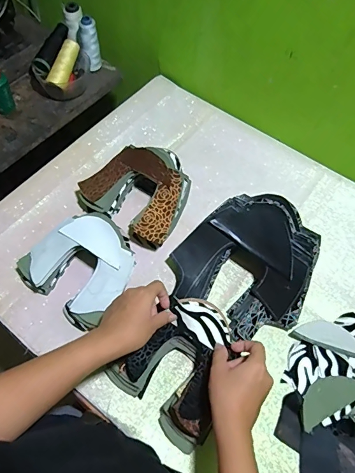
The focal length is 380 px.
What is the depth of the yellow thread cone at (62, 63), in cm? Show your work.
Endpoints: (76, 41), (55, 85)
Actual size ≈ 10.5 cm
Apparent size = √((76 − 55)² + (85 − 41)²) = 49 px
Distance from the camera = focal length × actual size / apparent size = 380 × 10.5 / 49 = 81.4 cm
